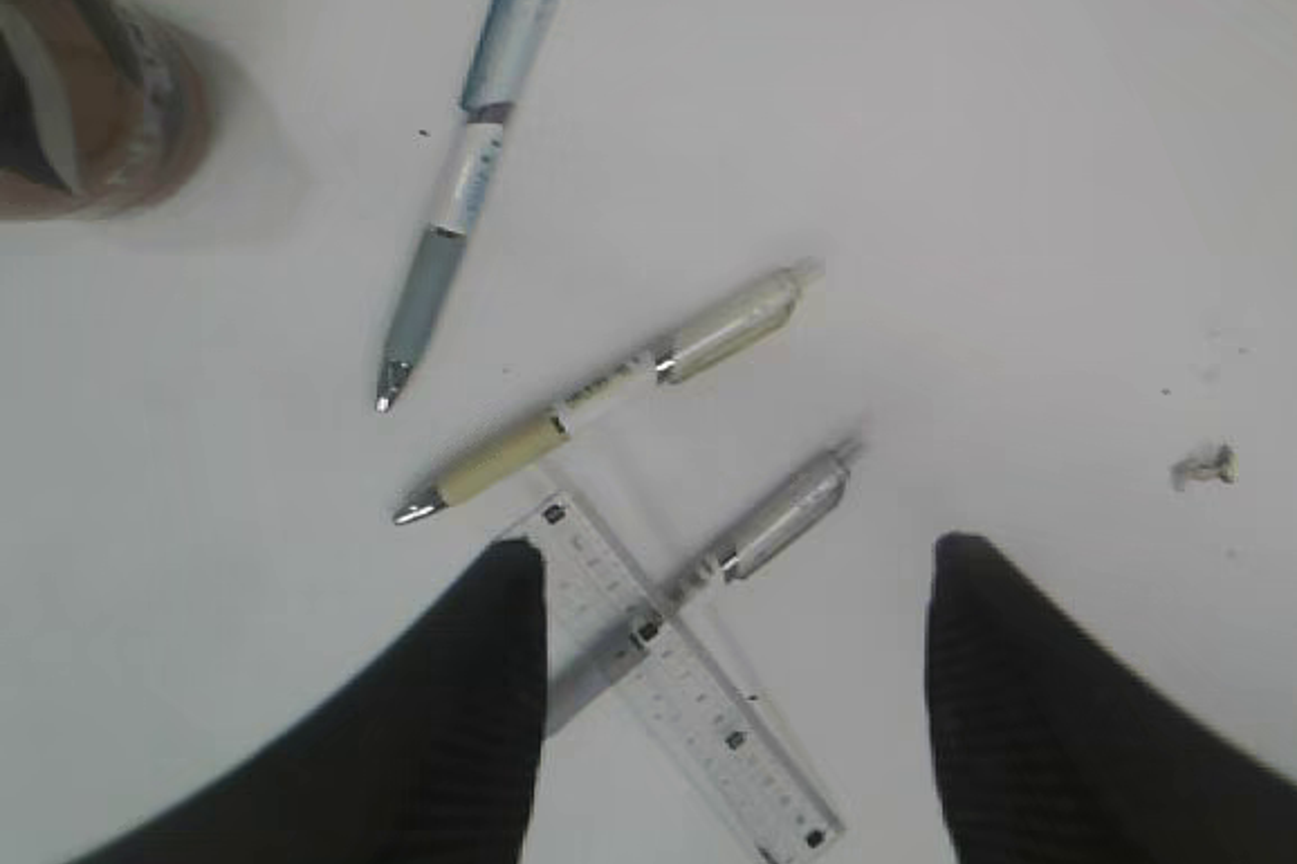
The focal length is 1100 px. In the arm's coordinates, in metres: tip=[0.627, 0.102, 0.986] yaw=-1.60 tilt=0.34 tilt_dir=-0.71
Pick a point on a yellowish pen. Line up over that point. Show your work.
Yellowish pen: at (606, 387)
Going straight down, the gripper lands at: (573, 354)
Error right in the image: about 0.009 m
Error up in the image: about -0.009 m
Image right, in the arm's axes = (cos(yaw), sin(yaw)) = (cos(-1.60), sin(-1.60)) = (-0.029, -1.000)
Image up, in the arm's axes = (-sin(yaw), cos(yaw)) = (1.000, -0.029)
Move = error right * image right + error up * image up = 0.009 * (-0.029, -1.000) + (-0.009) * (1.000, -0.029) = (-0.009, -0.009) m
Target = tip + move = (0.627, 0.102) + (-0.009, -0.009) = (0.618, 0.093) m
Length of the move = sqrt((-0.009)^2 + (-0.009)^2) = 0.013 m
Lined up before the move (within 0.02 m)? 0.013 < 0.02, so yes
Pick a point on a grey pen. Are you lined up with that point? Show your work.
Grey pen: at (730, 555)
Going straight down, the gripper lands at: (573, 354)
Error right in the image: about 0.048 m
Error up in the image: about -0.063 m
Image right, in the arm's axes = (cos(yaw), sin(yaw)) = (cos(-1.60), sin(-1.60)) = (-0.029, -1.000)
Image up, in the arm's axes = (-sin(yaw), cos(yaw)) = (1.000, -0.029)
Move = error right * image right + error up * image up = 0.048 * (-0.029, -1.000) + (-0.063) * (1.000, -0.029) = (-0.064, -0.046) m
Target = tip + move = (0.627, 0.102) + (-0.064, -0.046) = (0.563, 0.056) m
Length of the move = sqrt((-0.064)^2 + (-0.046)^2) = 0.079 m
Lined up (within 0.02 m)? 0.079 >= 0.02, so no
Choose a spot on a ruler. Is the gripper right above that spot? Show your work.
Ruler: at (696, 699)
Going straight down, the gripper lands at: (573, 354)
Error right in the image: about 0.039 m
Error up in the image: about -0.111 m
Image right, in the arm's axes = (cos(yaw), sin(yaw)) = (cos(-1.60), sin(-1.60)) = (-0.029, -1.000)
Image up, in the arm's axes = (-sin(yaw), cos(yaw)) = (1.000, -0.029)
Move = error right * image right + error up * image up = 0.039 * (-0.029, -1.000) + (-0.111) * (1.000, -0.029) = (-0.112, -0.036) m
Target = tip + move = (0.627, 0.102) + (-0.112, -0.036) = (0.515, 0.066) m
Length of the move = sqrt((-0.112)^2 + (-0.036)^2) = 0.118 m
Lined up (within 0.02 m)? 0.118 >= 0.02, so no
